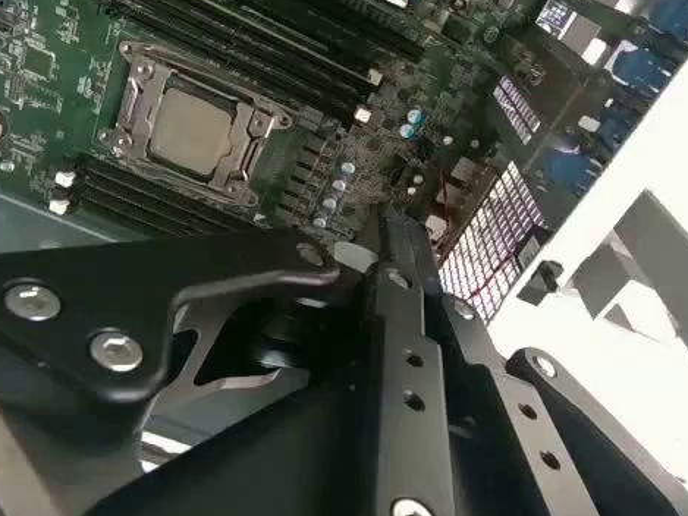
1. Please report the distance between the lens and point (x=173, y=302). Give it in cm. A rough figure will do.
roughly 9 cm
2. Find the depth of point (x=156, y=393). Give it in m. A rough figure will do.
roughly 0.07 m
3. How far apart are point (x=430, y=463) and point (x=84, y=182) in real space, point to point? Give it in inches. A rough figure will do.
roughly 14 in
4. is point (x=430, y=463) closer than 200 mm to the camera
yes
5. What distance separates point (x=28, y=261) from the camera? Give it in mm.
roughly 81 mm
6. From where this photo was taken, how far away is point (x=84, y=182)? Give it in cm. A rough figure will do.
roughly 36 cm
